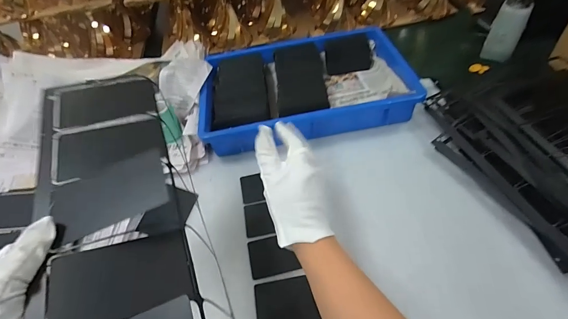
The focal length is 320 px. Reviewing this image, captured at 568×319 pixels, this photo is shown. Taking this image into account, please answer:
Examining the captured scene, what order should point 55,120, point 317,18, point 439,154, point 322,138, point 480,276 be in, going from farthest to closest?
point 317,18 → point 322,138 → point 439,154 → point 480,276 → point 55,120

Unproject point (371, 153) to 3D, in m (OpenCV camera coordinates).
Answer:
(0.138, -0.009, 0.503)

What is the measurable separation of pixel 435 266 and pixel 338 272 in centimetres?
13.8

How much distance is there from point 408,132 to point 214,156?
12.74 inches

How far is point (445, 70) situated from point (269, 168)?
497mm

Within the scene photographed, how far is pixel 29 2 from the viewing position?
2.076 feet

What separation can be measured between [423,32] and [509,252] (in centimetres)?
56.3

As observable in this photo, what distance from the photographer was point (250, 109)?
552mm

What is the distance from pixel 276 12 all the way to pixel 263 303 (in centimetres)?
61.5

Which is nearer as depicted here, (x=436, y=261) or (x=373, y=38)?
(x=436, y=261)

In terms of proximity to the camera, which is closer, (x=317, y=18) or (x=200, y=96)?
(x=200, y=96)

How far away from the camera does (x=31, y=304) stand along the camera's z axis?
0.198 meters

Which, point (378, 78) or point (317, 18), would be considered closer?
point (378, 78)

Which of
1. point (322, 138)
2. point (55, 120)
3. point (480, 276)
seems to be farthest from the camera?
point (322, 138)

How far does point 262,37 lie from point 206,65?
220 mm

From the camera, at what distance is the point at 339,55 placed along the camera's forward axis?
651mm

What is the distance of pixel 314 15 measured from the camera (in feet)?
2.603

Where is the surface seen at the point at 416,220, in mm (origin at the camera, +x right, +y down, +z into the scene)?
(175, 80, 420)

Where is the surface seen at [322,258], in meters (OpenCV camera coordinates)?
(0.039, 0.102, 0.326)

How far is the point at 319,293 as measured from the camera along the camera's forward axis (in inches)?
12.55

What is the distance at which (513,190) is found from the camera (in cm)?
39.9

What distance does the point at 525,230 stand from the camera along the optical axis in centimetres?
37.9

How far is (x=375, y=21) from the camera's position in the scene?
0.738 metres
